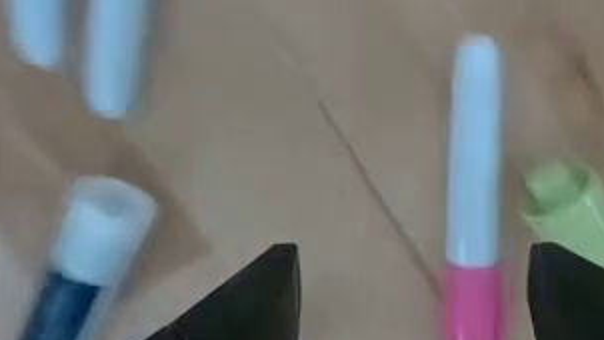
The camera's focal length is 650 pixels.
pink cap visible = 1
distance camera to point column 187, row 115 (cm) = 15
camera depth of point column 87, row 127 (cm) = 16
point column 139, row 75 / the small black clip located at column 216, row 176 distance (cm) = No small black clip in view
